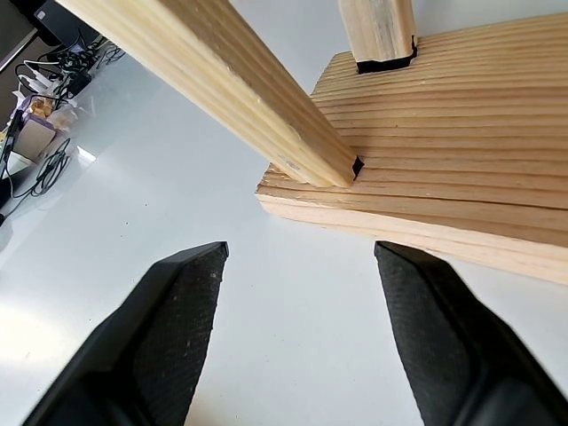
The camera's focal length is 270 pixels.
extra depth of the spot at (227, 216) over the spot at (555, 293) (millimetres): 120
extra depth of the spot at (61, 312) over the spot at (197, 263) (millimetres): 193
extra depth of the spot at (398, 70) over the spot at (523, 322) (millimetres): 73
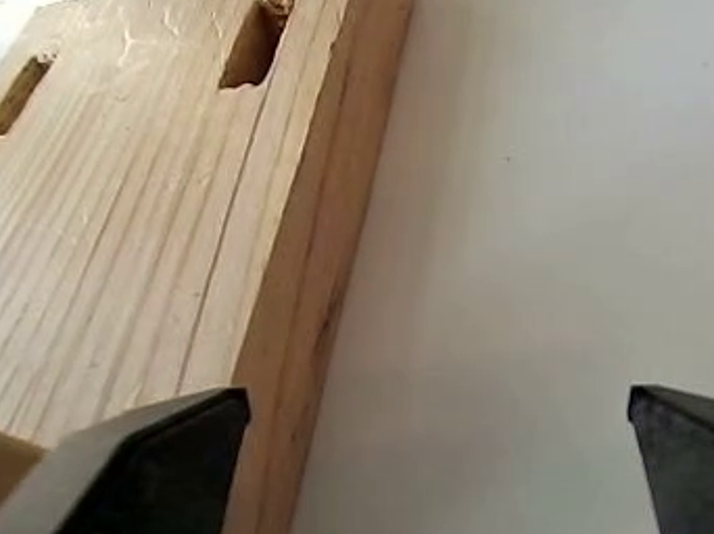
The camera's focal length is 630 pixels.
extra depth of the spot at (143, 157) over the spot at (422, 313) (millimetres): 49
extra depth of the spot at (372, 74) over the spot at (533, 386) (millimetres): 70
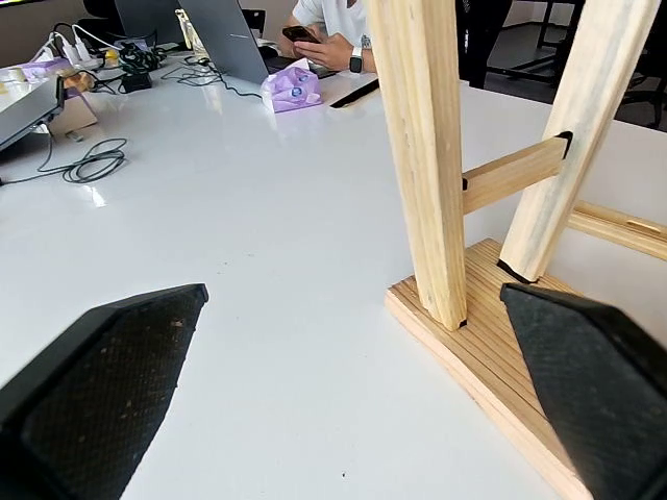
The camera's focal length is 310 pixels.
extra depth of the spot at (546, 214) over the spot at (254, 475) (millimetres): 36
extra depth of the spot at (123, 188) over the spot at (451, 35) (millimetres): 376
